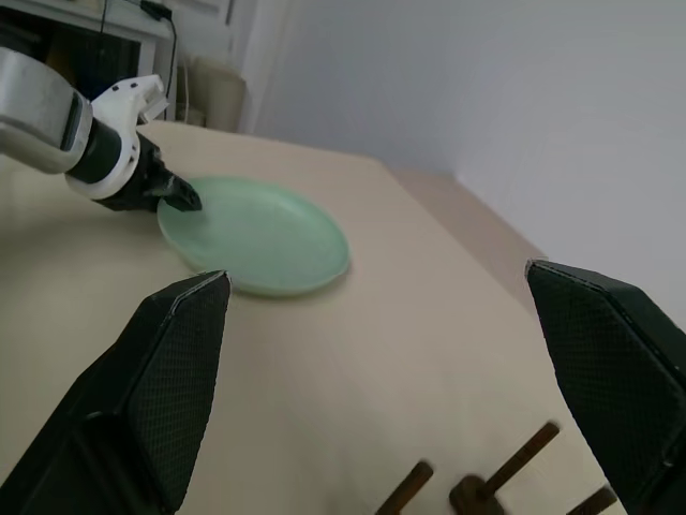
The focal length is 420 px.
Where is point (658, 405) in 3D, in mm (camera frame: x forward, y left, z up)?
(62, -47, -22)

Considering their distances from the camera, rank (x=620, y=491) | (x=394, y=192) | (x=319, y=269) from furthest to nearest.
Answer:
1. (x=394, y=192)
2. (x=319, y=269)
3. (x=620, y=491)

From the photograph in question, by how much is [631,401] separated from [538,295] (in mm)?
33

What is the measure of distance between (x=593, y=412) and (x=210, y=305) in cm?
7.7

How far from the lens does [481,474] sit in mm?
296

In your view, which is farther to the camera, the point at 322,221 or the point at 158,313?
the point at 322,221

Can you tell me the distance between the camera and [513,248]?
2.245 feet

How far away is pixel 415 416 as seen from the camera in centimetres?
32.1

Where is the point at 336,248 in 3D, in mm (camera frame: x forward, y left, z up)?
(481, 2, 10)

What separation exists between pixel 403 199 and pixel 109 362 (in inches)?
26.01

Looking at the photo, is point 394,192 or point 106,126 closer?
point 106,126

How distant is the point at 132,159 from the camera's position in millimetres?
340

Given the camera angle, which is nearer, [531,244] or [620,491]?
[620,491]

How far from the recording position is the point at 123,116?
1.114 feet

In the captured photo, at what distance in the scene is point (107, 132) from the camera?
320mm

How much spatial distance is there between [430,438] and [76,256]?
1.030 ft

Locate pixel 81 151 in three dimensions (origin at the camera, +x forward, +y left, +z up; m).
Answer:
(0.298, 0.182, 0.075)

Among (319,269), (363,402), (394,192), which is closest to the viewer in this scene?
(363,402)

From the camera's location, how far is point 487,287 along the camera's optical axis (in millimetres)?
544

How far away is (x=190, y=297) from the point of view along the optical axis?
78 millimetres

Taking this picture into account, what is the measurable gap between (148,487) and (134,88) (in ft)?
1.229

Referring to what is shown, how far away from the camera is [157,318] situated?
7.1 cm

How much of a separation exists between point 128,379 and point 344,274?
1.309 ft
